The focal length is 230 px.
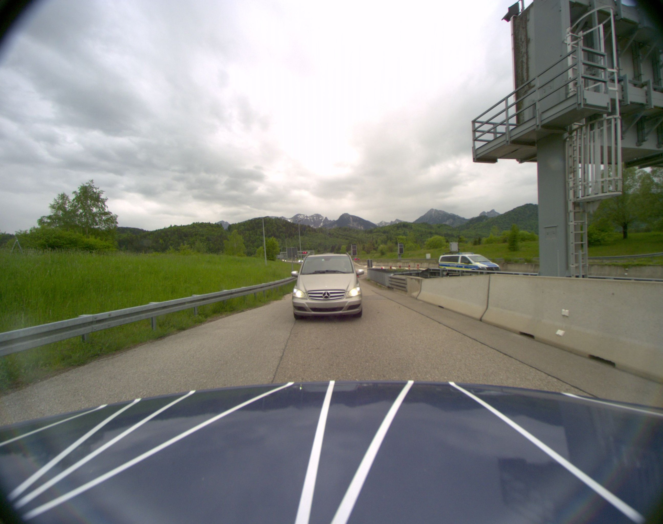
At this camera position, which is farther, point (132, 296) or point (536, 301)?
point (132, 296)

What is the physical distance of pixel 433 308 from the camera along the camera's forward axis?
25.5 ft

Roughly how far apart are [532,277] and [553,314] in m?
5.20

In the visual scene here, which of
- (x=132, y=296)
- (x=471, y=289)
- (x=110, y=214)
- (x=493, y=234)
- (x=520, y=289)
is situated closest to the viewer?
(x=520, y=289)

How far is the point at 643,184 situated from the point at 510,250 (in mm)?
18984

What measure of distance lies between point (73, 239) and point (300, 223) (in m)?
37.3

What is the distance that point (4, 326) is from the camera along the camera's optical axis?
475cm

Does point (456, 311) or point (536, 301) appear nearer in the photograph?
point (536, 301)

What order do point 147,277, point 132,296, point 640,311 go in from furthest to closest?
point 147,277 > point 132,296 > point 640,311

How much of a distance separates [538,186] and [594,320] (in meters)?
4.97

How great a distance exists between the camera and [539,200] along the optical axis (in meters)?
6.66

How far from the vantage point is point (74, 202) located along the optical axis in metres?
29.0

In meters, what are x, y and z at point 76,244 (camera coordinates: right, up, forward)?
(-17.90, 1.36, 16.27)

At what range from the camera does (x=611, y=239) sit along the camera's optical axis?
38358 millimetres

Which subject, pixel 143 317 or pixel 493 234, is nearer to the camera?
pixel 143 317

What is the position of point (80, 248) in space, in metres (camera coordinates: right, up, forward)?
(-17.90, 1.15, 16.51)

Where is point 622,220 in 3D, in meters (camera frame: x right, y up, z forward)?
(42.72, 6.54, 34.28)

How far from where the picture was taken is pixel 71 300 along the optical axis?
6.39 meters

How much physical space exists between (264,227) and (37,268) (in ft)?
66.0

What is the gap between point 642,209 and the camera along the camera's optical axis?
30430mm

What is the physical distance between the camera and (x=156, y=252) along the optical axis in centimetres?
2741

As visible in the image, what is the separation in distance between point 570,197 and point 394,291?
298 inches

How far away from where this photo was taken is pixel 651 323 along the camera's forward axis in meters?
2.87
